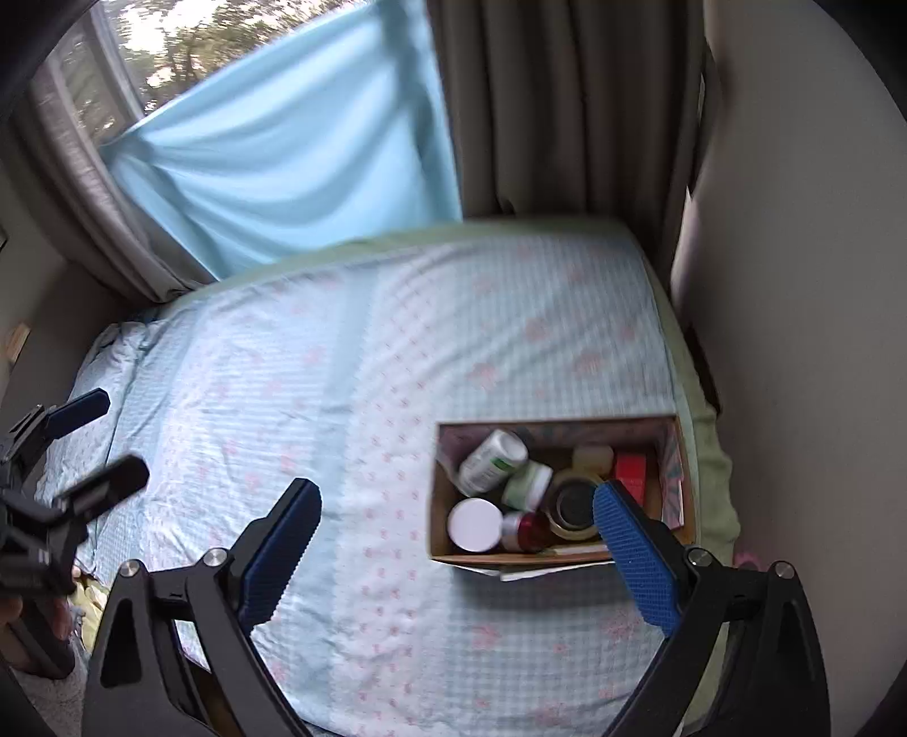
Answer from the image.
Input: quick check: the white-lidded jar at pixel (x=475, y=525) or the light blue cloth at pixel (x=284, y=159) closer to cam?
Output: white-lidded jar
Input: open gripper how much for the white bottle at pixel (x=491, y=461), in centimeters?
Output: 5.2
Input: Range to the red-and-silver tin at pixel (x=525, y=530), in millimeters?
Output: 374
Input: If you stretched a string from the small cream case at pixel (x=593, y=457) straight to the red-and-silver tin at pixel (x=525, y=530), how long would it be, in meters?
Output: 0.142
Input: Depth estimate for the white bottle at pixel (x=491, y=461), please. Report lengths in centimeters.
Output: 40.6
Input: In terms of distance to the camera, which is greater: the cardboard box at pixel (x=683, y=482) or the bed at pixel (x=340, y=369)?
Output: bed
